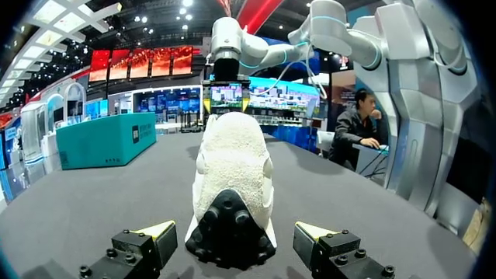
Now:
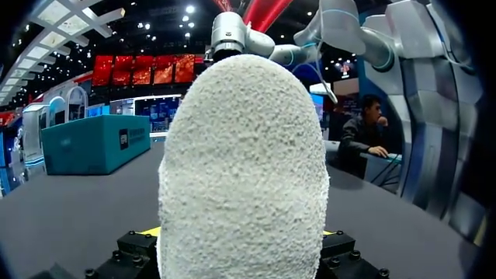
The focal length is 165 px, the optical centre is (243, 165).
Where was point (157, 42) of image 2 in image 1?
[155, 34]
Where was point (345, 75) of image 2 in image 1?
[343, 67]
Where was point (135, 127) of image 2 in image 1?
[144, 123]
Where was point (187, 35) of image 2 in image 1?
[184, 27]
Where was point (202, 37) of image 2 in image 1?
[199, 29]
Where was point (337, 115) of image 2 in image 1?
[335, 106]
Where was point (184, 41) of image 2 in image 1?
[181, 33]
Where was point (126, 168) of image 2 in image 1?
[139, 159]
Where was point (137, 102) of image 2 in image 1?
[135, 95]
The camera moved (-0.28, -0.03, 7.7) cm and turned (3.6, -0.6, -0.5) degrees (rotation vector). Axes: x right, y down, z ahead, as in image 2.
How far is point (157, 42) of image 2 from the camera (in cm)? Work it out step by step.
Match in image 1: (155, 34)
Lens distortion: too large to triangulate
Estimated depth ≈ 391.9 cm
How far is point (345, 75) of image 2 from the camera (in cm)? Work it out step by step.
Match in image 1: (343, 67)
Lens distortion: too large to triangulate
Estimated depth ≈ 377.9 cm
